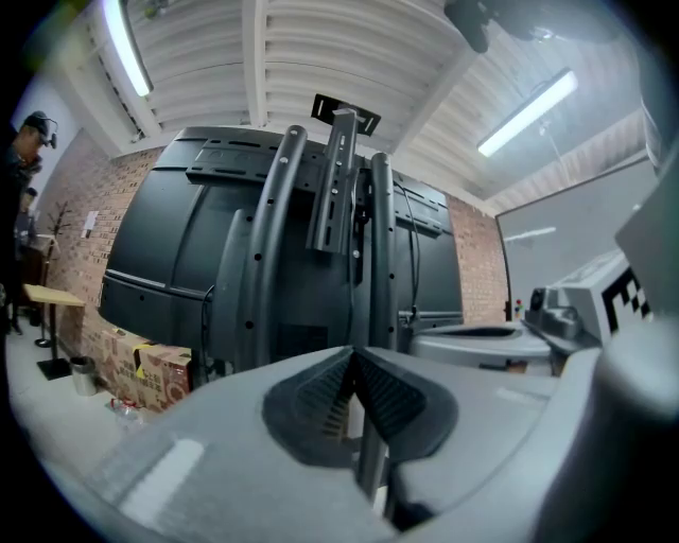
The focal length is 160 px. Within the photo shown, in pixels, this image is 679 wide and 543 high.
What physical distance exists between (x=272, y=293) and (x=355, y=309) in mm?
176

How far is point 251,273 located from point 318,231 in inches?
5.25

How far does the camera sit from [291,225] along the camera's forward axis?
0.318m

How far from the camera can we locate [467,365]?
2.98 inches

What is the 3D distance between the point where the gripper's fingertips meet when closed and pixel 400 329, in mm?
287

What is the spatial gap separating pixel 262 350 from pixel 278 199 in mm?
211

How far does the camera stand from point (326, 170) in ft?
1.010

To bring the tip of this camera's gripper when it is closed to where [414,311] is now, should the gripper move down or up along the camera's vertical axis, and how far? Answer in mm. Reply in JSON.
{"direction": "down", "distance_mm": 51}

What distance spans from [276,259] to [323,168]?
0.235 metres

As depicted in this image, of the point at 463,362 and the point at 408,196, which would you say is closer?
the point at 463,362

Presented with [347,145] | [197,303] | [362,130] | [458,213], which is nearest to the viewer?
[197,303]

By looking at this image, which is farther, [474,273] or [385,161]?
[474,273]

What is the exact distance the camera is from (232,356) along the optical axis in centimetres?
22.6

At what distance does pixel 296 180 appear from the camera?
0.932ft

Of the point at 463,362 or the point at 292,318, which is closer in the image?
the point at 463,362

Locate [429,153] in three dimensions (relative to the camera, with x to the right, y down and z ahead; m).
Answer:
(0.952, -1.322, 1.423)

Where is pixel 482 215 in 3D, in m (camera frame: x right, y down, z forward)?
(1.824, -0.732, 1.660)

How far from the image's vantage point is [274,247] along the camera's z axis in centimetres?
20.6

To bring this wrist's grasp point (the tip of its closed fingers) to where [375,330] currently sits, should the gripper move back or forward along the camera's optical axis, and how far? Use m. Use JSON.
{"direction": "forward", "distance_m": 0.134}

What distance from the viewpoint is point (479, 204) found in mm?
1704

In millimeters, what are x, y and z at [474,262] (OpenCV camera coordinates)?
(1375, -91, 1407)

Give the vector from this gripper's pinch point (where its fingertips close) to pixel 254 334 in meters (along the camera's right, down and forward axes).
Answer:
(-0.117, 0.024, 0.062)

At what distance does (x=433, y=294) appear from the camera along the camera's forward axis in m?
0.438

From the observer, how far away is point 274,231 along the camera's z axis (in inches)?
8.20

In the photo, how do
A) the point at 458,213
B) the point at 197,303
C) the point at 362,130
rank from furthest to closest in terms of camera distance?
the point at 458,213 > the point at 362,130 > the point at 197,303

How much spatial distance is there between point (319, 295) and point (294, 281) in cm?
5.5

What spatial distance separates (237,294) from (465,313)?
65.88 inches
